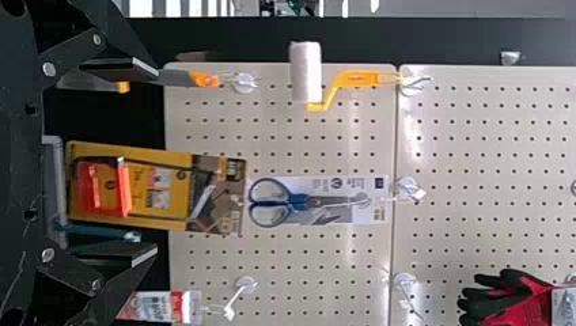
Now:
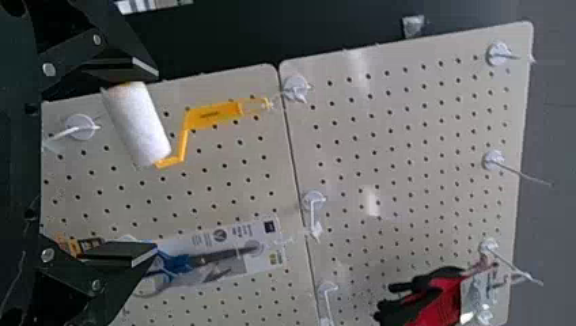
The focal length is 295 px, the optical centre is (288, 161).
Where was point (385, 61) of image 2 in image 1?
[485, 79]
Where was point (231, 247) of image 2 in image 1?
[344, 195]
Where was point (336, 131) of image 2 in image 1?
[436, 128]
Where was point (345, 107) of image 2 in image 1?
[447, 110]
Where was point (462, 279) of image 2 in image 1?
[554, 288]
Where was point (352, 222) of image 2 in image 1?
[437, 216]
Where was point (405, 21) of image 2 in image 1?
[503, 53]
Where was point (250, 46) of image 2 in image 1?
[376, 53]
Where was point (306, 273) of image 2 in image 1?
[386, 258]
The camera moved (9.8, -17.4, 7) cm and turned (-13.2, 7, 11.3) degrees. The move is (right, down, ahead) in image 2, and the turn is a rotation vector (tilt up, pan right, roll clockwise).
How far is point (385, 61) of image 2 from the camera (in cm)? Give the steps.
Same point in image 1: (485, 79)
Lens distortion: small
Without the rotation = (485, 79) rotated by (13.2, -7, -11.3) degrees = (428, -28)
Disparity in y = -28 - 61 = -89 px
Pixels from centre = -28 - 161 = -189 px
Depth = (focal length * move down - pixels from centre * move ahead) / disparity = (295 * (-17.4) - (-189) * 7) / (-89) = (-5133 - (-1323)) / (-89) = -3810 / (-89) = 42.8 cm
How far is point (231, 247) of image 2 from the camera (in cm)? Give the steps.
Same point in image 1: (344, 195)
Lens distortion: small
Without the rotation = (344, 195) rotated by (13.2, -7, -11.3) degrees = (306, 119)
Disparity in y = 119 - 247 = -128 px
Pixels from centre = 119 - 161 = -42 px
Depth = (focal length * move down - pixels from centre * move ahead) / disparity = (295 * (-17.4) - (-42) * 7) / (-128) = (-5133 - (-294)) / (-128) = -4839 / (-128) = 37.8 cm
